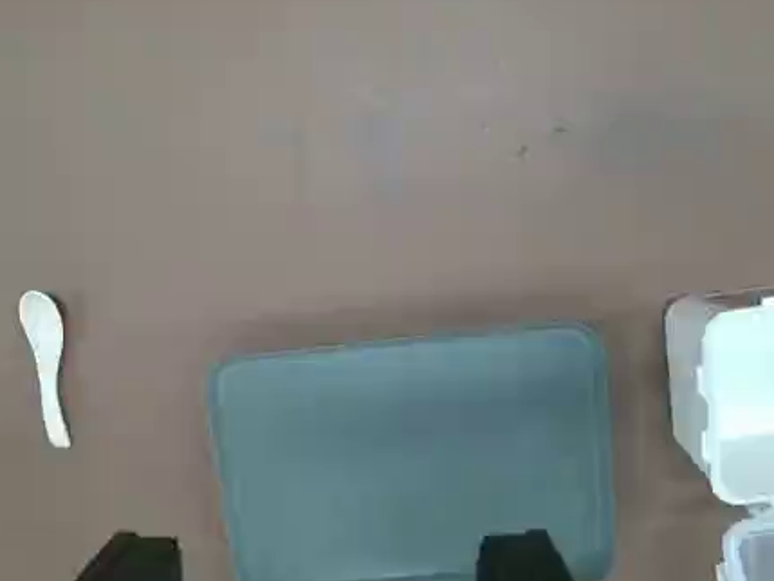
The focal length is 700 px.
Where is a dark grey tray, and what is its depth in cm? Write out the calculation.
Position in the image: (410, 455)
Edges: (221, 489), (612, 453)
Size in pixels = √((612 - 221)² + (489 - 453)²) = 393 px
Real size ≈ 35.5 cm
Distance from the camera = focal length · real size / size in pixels = 700 · 35.5 / 393 = 63.2 cm
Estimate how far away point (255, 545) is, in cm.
65.4
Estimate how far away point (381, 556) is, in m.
0.645
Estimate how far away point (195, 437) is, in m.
0.645
